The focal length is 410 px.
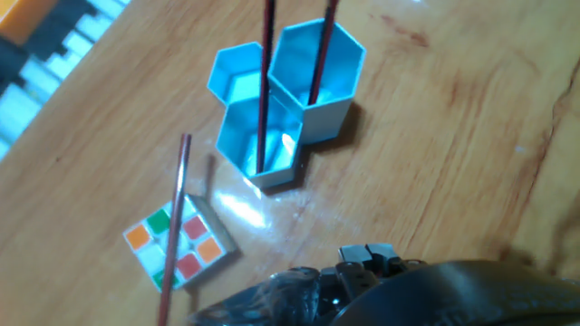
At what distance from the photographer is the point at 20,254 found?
1.164ft

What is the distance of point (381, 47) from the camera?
1.256ft

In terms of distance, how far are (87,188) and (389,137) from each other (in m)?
0.271

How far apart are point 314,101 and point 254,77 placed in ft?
0.287

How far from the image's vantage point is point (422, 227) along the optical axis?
13.96 inches

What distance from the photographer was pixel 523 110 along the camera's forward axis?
1.218 ft

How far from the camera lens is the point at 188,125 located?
37.2cm

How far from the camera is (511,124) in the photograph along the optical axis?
1.211 feet

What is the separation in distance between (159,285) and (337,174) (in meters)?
0.170

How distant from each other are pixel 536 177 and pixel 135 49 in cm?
38.0

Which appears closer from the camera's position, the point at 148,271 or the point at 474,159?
the point at 148,271

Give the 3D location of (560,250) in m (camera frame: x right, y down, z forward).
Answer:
(0.225, 0.072, 0.351)

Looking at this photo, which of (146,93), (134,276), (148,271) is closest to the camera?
(148,271)

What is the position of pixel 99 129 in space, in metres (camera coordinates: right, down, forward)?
(-0.178, -0.033, 0.372)

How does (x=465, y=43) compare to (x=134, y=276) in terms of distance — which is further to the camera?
(x=465, y=43)

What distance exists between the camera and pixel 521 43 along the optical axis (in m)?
0.383

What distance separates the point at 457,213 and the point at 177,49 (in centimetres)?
29.3

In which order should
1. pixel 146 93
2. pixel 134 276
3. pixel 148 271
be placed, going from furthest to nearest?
pixel 146 93 > pixel 134 276 > pixel 148 271

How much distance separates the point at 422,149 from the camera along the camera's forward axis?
36.6cm

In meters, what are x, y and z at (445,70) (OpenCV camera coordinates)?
(0.137, -0.088, 0.378)

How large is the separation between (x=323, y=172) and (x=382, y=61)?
0.390ft

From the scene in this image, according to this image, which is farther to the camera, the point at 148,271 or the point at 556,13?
the point at 556,13

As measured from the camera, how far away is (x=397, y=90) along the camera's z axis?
37.5 cm
